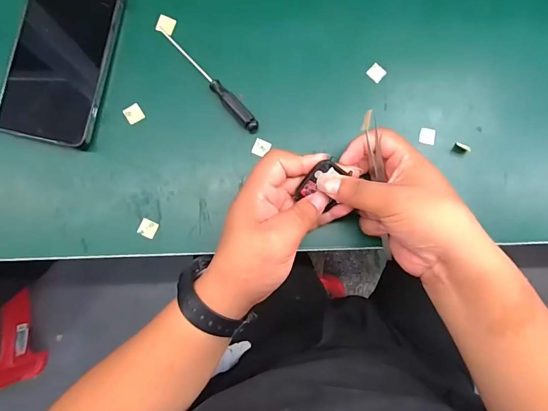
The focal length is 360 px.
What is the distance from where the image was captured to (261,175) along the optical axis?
28.2 centimetres

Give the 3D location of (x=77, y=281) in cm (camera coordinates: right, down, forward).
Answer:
(-54.4, 21.4, 103.7)

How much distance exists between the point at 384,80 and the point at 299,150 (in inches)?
4.47

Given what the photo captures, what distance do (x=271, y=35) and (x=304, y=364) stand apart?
1.080 ft

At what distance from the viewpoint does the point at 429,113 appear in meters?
0.359

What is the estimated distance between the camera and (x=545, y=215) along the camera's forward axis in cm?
35.3

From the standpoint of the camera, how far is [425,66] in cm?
36.1

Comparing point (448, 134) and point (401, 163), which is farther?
point (448, 134)

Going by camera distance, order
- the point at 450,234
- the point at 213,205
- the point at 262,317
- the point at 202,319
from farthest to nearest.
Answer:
1. the point at 262,317
2. the point at 213,205
3. the point at 202,319
4. the point at 450,234

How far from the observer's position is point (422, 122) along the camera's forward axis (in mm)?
357

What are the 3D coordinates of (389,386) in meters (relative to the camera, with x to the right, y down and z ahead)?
(0.109, 0.172, 0.321)

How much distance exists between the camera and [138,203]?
34.8 cm

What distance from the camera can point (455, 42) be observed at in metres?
0.363

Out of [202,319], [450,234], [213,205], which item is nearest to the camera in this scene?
[450,234]

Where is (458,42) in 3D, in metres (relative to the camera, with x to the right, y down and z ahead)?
(0.192, -0.169, 0.362)

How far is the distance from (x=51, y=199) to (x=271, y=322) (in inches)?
12.10

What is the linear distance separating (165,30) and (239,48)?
0.230ft

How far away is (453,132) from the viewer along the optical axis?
357 mm

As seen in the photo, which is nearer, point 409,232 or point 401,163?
point 409,232

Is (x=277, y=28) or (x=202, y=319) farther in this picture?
(x=277, y=28)

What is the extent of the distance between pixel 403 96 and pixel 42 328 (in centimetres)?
108.8

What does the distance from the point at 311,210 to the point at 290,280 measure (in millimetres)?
301

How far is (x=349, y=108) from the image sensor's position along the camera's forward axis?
0.361 metres
